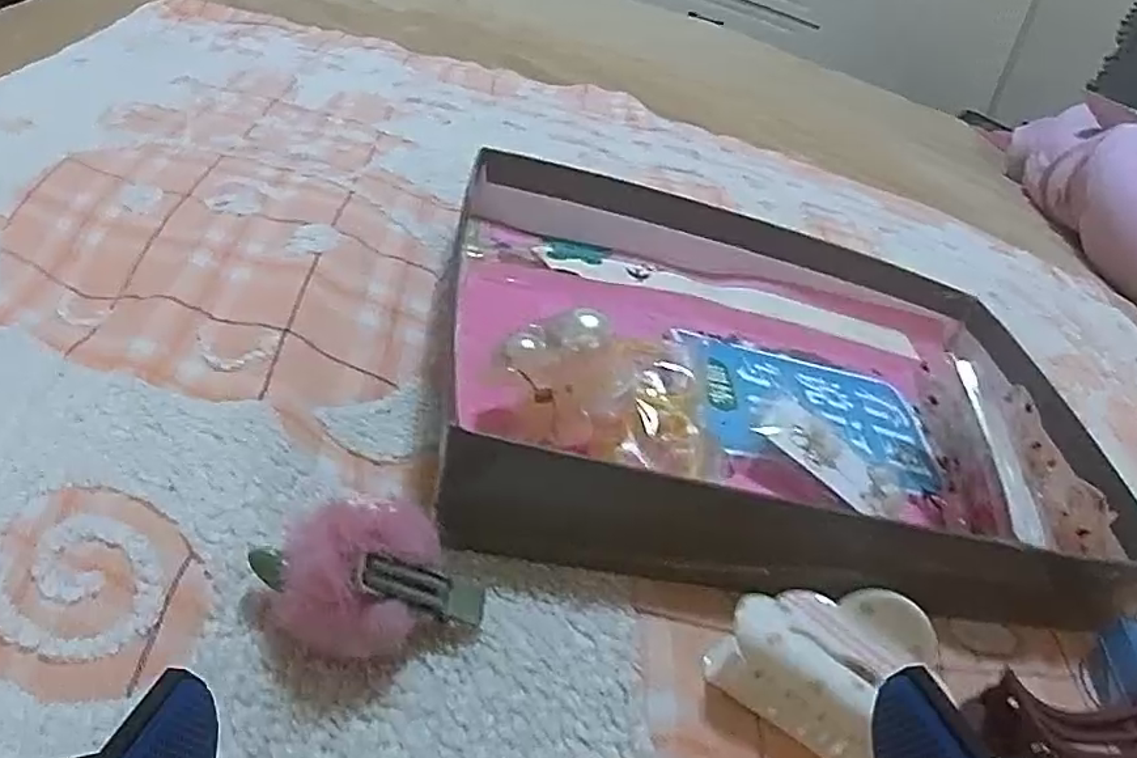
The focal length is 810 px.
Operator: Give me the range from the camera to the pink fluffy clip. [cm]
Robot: 17 centimetres.
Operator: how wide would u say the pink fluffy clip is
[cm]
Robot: 4 centimetres.
